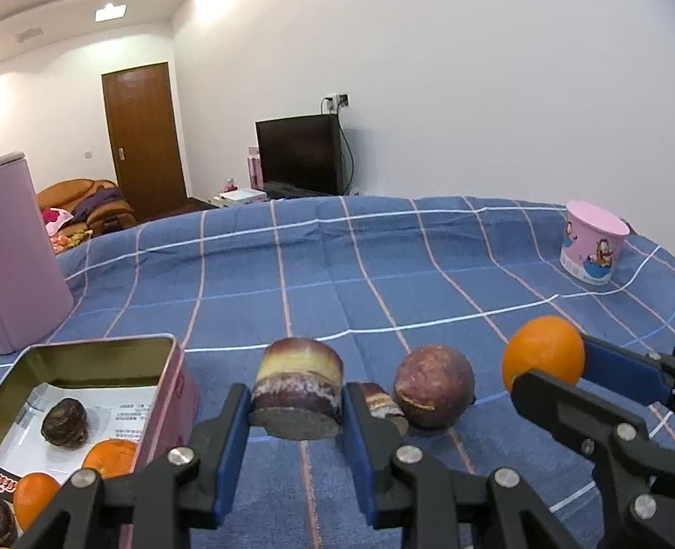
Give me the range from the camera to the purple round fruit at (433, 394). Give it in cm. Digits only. 16.1
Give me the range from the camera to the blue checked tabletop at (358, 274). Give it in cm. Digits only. 35.9
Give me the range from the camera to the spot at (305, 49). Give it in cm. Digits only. 162.3
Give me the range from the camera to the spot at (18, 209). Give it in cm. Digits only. 22.7
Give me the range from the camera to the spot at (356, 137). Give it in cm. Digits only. 161.4
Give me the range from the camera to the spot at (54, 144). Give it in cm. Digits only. 259.6
